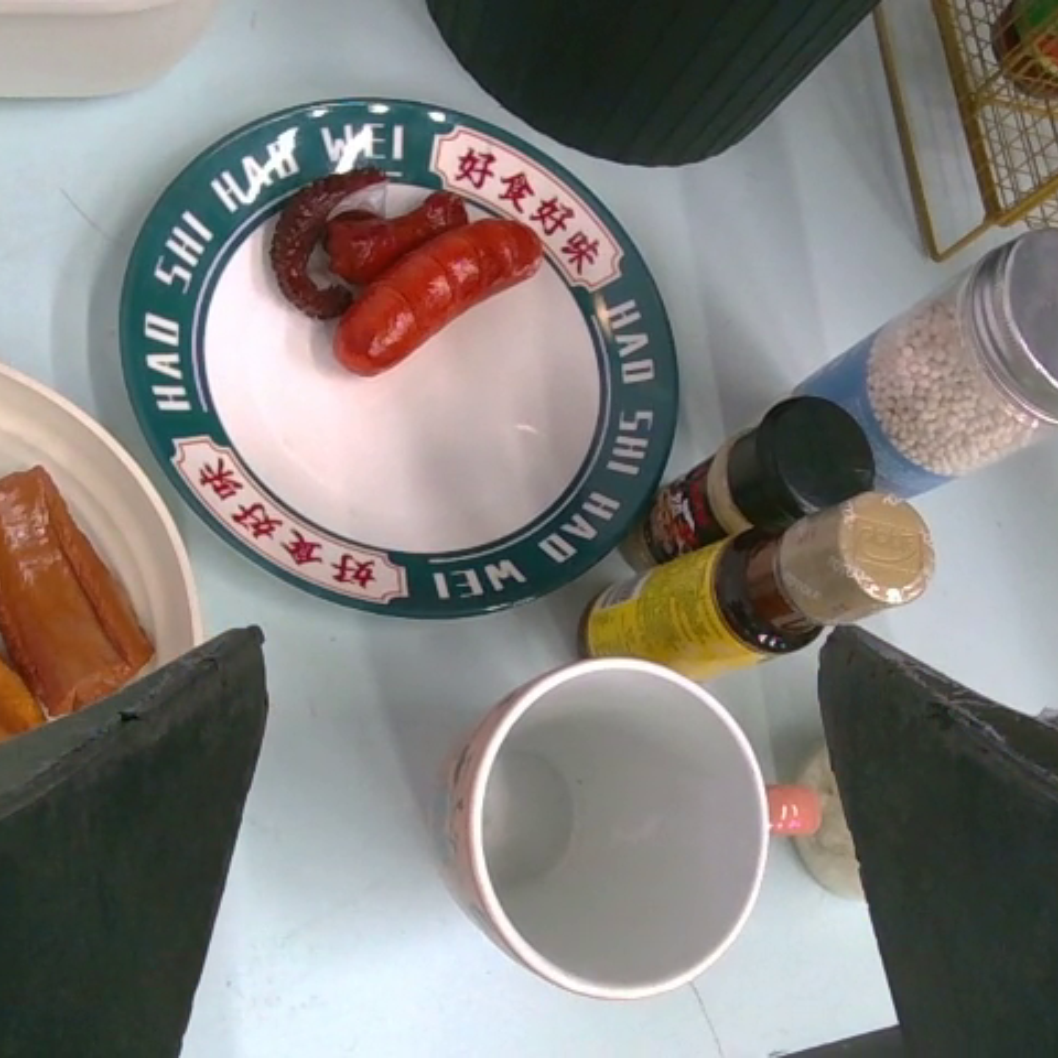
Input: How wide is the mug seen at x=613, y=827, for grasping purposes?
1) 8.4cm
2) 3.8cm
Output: 1
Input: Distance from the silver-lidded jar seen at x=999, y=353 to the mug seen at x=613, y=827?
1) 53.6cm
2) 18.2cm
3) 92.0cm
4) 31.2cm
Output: 2
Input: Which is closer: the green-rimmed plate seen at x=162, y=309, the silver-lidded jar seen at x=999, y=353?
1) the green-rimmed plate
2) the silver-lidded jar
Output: 2
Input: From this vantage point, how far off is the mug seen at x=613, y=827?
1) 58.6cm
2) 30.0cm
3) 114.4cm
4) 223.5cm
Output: 2
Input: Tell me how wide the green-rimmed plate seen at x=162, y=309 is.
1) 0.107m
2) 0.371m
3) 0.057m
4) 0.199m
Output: 4
